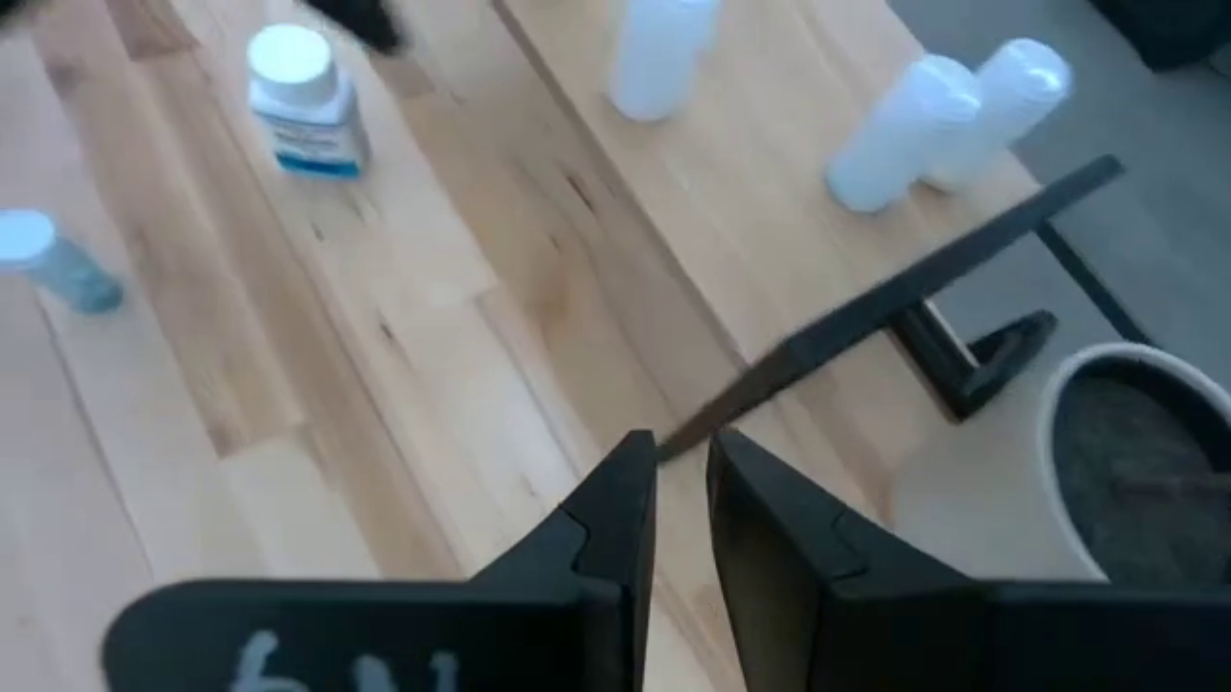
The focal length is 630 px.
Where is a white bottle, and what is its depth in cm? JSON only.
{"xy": [301, 89], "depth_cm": 31.9}
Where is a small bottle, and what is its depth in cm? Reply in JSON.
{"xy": [926, 112], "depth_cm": 23.0}
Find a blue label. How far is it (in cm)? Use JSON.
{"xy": [331, 170], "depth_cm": 37.8}
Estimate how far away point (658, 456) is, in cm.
36.4
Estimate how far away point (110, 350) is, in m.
0.33
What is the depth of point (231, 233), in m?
0.36
